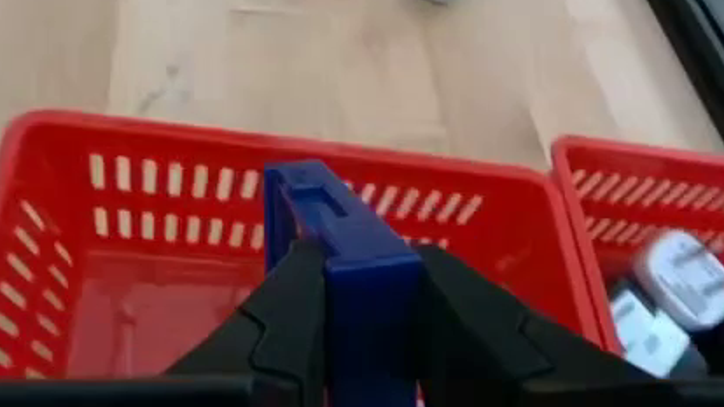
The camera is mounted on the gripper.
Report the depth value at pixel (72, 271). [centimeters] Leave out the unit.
16.2
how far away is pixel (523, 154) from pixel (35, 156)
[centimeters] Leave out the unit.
19.4
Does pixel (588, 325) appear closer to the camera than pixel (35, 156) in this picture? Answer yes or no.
no
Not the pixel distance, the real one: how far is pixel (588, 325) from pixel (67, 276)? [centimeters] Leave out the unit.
14.4
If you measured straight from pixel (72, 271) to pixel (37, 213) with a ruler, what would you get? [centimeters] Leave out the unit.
3.1
